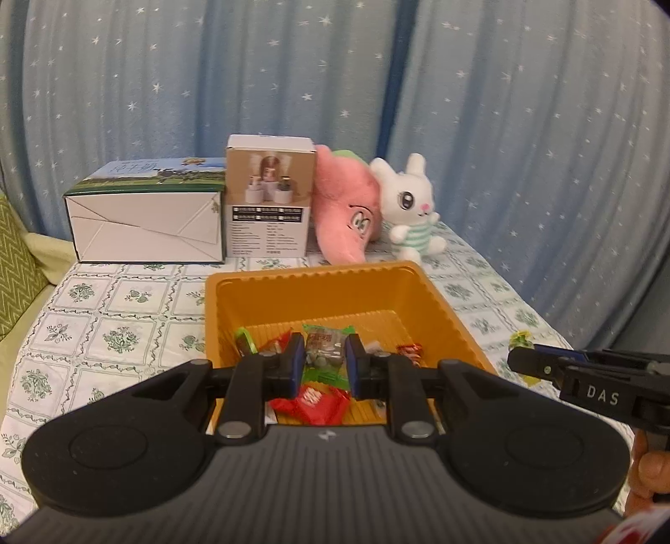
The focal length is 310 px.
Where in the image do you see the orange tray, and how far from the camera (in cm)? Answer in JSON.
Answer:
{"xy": [314, 274], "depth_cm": 37.2}

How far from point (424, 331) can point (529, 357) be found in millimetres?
199

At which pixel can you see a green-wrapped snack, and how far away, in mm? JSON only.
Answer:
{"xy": [323, 337], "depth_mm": 148}

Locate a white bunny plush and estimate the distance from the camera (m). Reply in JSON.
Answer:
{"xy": [413, 205], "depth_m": 0.492}

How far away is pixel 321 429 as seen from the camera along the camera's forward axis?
0.201ft

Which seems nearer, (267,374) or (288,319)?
(267,374)

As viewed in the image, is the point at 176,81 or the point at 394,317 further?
the point at 176,81

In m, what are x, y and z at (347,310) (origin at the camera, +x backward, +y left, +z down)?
(-0.407, -0.026, 0.060)

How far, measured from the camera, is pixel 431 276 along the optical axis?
20.79 inches

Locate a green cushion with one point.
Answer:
(17,260)

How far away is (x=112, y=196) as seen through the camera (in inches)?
14.93

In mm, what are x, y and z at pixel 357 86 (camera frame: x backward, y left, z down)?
(-569, -62, -369)

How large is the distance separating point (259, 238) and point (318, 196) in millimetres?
120

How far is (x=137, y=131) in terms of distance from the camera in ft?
2.181

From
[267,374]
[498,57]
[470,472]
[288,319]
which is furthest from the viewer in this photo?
[498,57]

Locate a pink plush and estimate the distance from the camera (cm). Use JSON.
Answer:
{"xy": [348, 209], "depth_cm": 51.1}

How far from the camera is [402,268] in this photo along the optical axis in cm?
40.9

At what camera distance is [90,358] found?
0.917 feet

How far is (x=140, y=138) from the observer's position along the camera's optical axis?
675 mm

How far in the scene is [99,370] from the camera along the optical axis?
27.1cm

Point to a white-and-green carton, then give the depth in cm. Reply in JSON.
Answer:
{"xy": [147, 226], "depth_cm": 41.8}

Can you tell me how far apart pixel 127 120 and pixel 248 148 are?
0.528 meters

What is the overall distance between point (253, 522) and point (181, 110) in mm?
829
